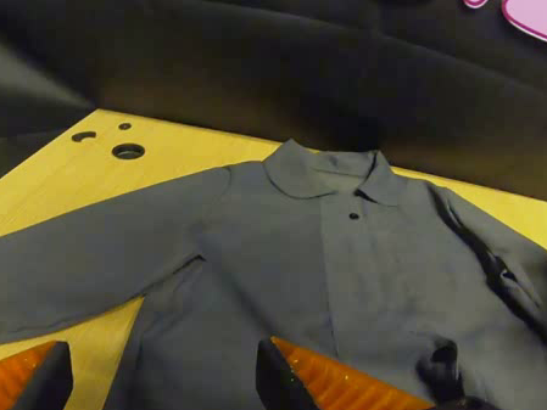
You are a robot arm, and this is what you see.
The point at (118, 343) has a depth from the camera of 28.8 cm.
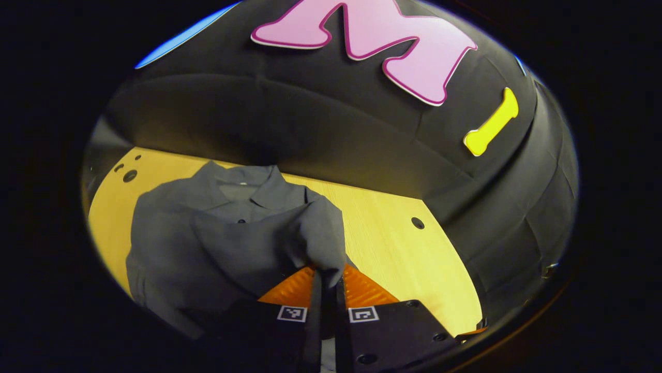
The point at (397, 288) has a depth from the camera of 25.2 cm.
